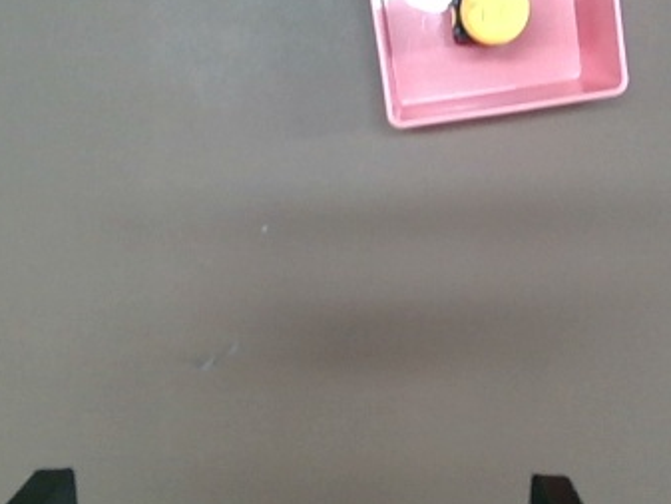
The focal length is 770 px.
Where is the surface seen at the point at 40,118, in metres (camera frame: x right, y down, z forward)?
(-0.203, -0.093, 0.534)

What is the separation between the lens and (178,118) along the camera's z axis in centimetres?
53.0

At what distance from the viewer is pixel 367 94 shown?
1.708 feet

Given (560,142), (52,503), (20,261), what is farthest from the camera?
(20,261)

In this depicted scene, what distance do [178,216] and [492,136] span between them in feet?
0.740

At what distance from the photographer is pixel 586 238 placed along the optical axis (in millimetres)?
535

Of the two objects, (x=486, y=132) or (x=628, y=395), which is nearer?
(x=486, y=132)

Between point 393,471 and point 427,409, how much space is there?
0.179 ft

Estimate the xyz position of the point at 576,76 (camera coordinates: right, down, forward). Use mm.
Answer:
(163, -119, 510)

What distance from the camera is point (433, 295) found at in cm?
54.9

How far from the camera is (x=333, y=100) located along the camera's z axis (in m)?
0.522

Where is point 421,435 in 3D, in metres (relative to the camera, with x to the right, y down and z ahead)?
(0.063, 0.134, 0.572)

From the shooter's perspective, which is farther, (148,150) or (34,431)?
(34,431)

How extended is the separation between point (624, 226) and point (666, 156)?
56 mm

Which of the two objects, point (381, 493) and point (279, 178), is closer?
point (279, 178)

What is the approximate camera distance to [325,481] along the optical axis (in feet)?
1.914

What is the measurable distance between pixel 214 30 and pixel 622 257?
32.3 centimetres

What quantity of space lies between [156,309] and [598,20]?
0.359 meters

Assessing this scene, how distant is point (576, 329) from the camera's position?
21.63 inches

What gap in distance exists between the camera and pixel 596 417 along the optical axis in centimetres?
56.3

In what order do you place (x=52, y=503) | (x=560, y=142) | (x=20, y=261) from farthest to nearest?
(x=20, y=261) > (x=560, y=142) > (x=52, y=503)

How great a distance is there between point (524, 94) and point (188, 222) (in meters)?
0.246

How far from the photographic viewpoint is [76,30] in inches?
20.46
